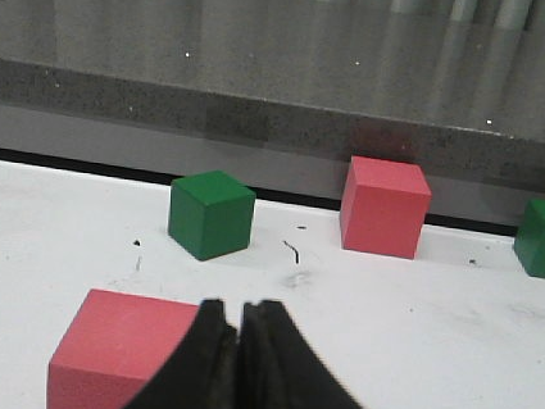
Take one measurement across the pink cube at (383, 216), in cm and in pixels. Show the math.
Physical span ≈ 8.0 cm
Edge pixels: (378, 253), (391, 162)
Span in the image = √((391 - 378)² + (253 - 162)²) = 92 px
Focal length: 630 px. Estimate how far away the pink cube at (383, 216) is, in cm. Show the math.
Depth = focal length × physical span / span in the image = 630 × 8.0 / 92 = 54.8 cm
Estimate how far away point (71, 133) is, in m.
0.58
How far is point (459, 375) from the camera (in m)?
0.40
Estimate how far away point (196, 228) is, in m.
0.47
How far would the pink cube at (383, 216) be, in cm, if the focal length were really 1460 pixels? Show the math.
Depth = focal length × physical span / span in the image = 1460 × 8.0 / 92 = 127.0 cm
